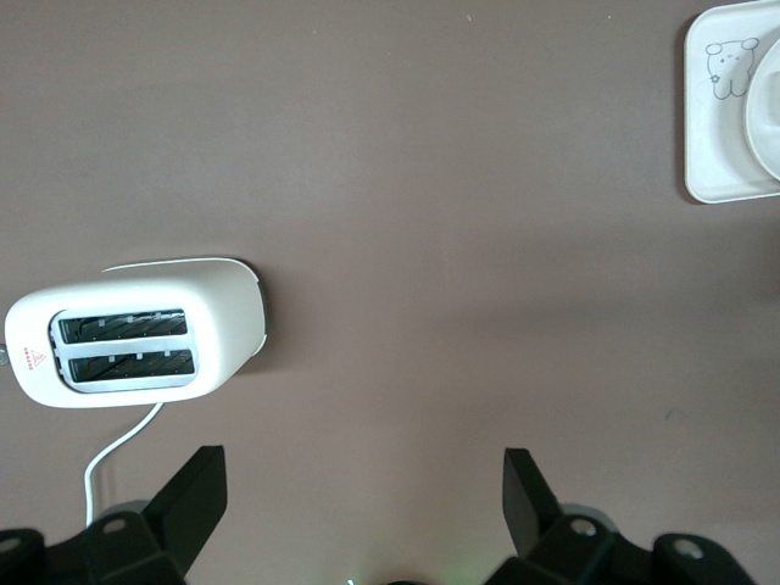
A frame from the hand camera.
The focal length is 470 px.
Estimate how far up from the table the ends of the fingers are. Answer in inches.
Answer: 18.0 inches
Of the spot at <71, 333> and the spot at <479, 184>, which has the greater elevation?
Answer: The spot at <71, 333>
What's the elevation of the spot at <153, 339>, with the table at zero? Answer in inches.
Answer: 5.8 inches
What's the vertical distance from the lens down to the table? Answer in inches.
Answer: 23.9 inches
